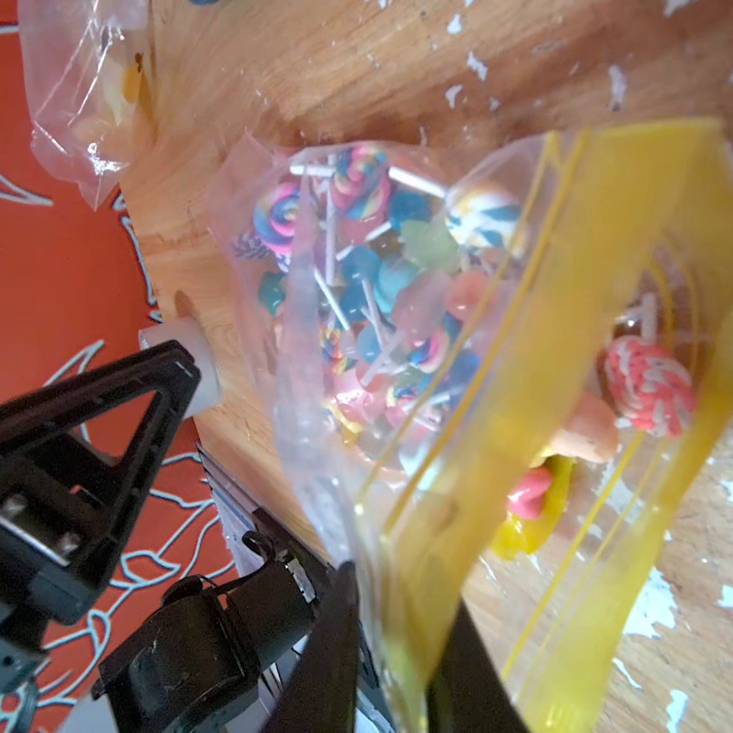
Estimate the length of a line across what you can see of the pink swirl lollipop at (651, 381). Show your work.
True span ≈ 1.7 cm
Edges: (622, 414), (673, 358)
Apparent span = sqrt((673 - 622)^2 + (414 - 358)^2) = 76 px
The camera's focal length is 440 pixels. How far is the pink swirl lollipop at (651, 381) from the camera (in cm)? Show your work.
Depth = focal length * true span / apparent span = 440 * 1.7 / 76 = 9.8 cm
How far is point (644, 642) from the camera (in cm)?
14.2
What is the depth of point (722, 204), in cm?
9.2
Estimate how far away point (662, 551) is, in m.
0.13
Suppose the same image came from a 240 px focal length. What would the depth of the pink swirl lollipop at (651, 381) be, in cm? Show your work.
Depth = focal length * true span / apparent span = 240 * 1.7 / 76 = 5.4 cm
